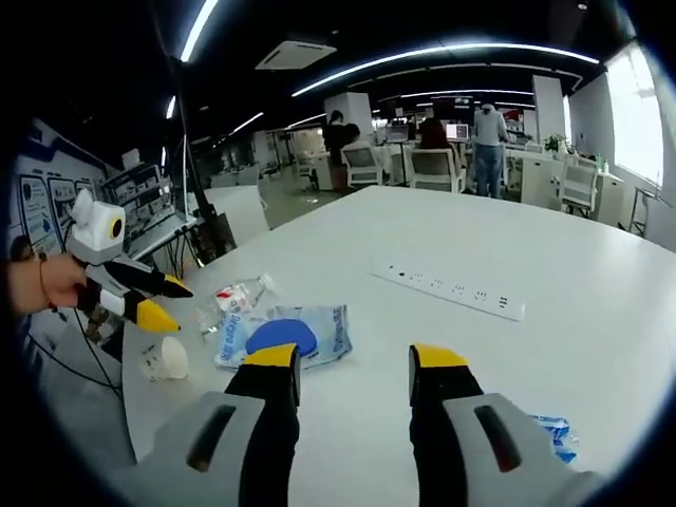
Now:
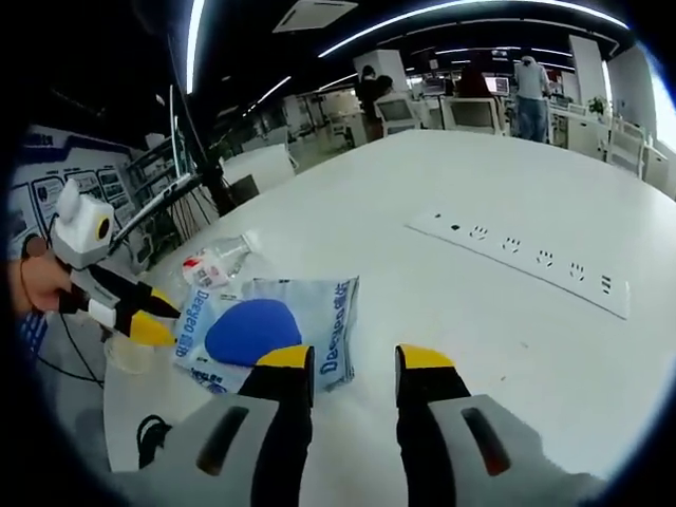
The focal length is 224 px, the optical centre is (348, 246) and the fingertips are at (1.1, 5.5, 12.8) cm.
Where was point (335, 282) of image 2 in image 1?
[330, 307]
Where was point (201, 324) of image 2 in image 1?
[238, 338]
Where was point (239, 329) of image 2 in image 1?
[272, 338]
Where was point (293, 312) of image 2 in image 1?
[309, 326]
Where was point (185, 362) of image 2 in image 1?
[230, 364]
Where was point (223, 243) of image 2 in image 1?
[246, 282]
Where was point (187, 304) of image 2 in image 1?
[224, 324]
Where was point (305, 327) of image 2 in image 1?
[318, 334]
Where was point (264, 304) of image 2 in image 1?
[286, 322]
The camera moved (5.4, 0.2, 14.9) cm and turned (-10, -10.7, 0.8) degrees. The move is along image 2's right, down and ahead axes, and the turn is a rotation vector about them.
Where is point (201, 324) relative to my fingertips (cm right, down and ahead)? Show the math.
In image 1: (238, 338)
Lens distortion: too large to triangulate
Estimated depth ≈ 20.1 cm
Right of the camera ≈ -16.7 cm
Down from the camera ≈ 8.8 cm
From the fingertips = (right, down, depth) - fingertips = (-16.7, 8.8, 20.1) - (1.1, 5.5, 12.8) = (-17.8, 3.3, 7.3) cm
If I closed now, would that point be between the fingertips? no
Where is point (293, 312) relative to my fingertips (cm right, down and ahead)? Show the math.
In image 1: (309, 326)
Lens distortion: small
With the camera's turn undone = (309, 326) rotated by (10, 10.7, -0.8) degrees = (353, 283)
Parallax in x = 353 - 293 = 60 px
Pixels from centre = 353 - 348 = 5 px
Depth = (focal length × move right - pixels from centre × move ahead) / parallax = (224 × 5.4 - 5 × 14.9) / 60 = (1209.6 - 74.5) / 60 = 1135.1 / 60 = 18.9 cm
Right of the camera ≈ -5.0 cm
Down from the camera ≈ 5.9 cm
From the fingertips = (right, down, depth) - fingertips = (-5.0, 5.9, 18.9) - (1.1, 5.5, 12.8) = (-6.1, 0.4, 6.1) cm
If I closed now, would that point be between the fingertips? no
